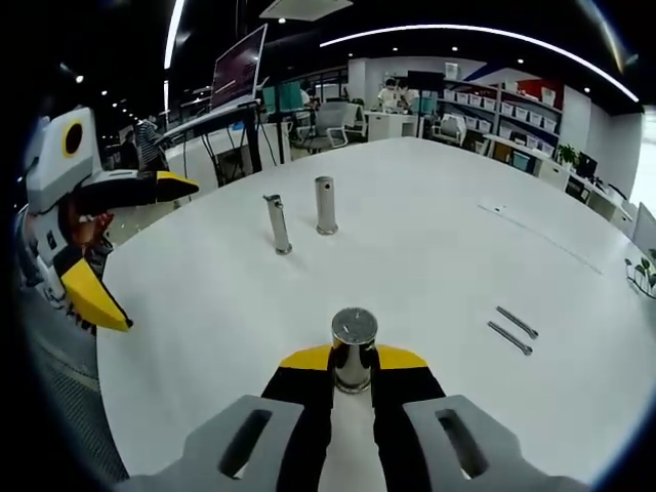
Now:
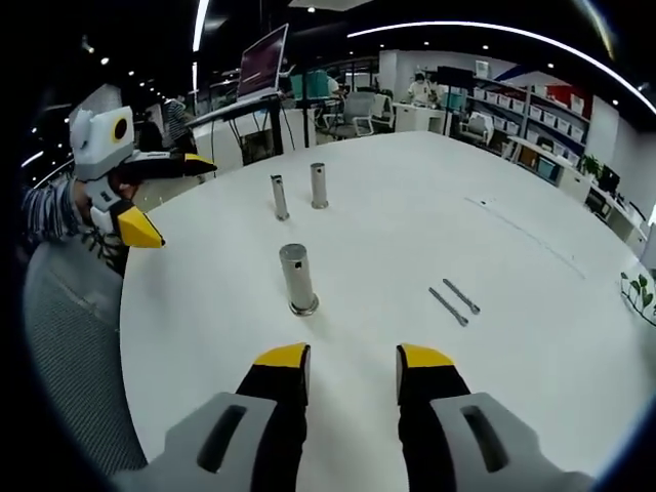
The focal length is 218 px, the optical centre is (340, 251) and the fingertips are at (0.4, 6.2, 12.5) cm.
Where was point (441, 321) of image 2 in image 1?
[507, 357]
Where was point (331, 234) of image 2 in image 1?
[349, 265]
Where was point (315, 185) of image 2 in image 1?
[321, 204]
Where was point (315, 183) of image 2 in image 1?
[321, 203]
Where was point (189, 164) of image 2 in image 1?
[162, 185]
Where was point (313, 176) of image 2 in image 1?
[319, 194]
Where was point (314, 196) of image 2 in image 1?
[320, 219]
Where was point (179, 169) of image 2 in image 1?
[151, 193]
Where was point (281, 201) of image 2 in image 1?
[281, 229]
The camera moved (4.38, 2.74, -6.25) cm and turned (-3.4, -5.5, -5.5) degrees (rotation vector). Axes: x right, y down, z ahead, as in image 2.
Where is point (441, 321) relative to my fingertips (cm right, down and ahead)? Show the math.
In image 1: (507, 357)
Lens distortion: too large to triangulate
Depth: about 17.2 cm
Right of the camera: about 9.0 cm
Down from the camera: about 6.3 cm
From the fingertips = (right, down, depth) - fingertips = (9.0, 6.3, 17.2) - (0.4, 6.2, 12.5) = (8.6, 0.1, 4.7) cm
Between the fingers? no
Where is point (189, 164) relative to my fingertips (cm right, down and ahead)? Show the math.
In image 1: (162, 185)
Lens distortion: too large to triangulate
Depth: about 20.4 cm
Right of the camera: about -18.7 cm
Down from the camera: about -10.7 cm
From the fingertips = (right, down, depth) - fingertips = (-18.7, -10.7, 20.4) - (0.4, 6.2, 12.5) = (-19.1, -16.9, 7.9) cm
Between the fingers? no
